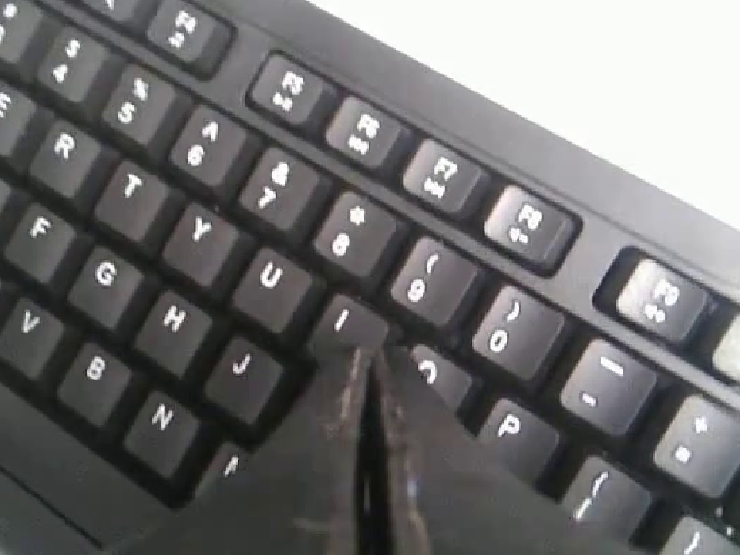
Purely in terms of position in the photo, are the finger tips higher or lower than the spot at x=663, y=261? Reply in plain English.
The finger tips are lower in the photo.
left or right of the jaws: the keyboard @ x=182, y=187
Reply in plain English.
To center on the keyboard @ x=182, y=187, the arm must translate left.
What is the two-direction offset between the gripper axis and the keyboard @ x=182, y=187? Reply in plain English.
To center the keyboard @ x=182, y=187 on the tool axis, the gripper moves 4cm left and 3cm up.
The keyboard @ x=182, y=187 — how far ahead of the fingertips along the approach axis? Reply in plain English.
Projected onto the approach axis, the distance from the fingertips to the keyboard @ x=182, y=187 comes to 5cm.
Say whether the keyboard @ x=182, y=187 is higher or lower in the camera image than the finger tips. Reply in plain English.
In the camera image, the keyboard @ x=182, y=187 appears higher than the finger tips.
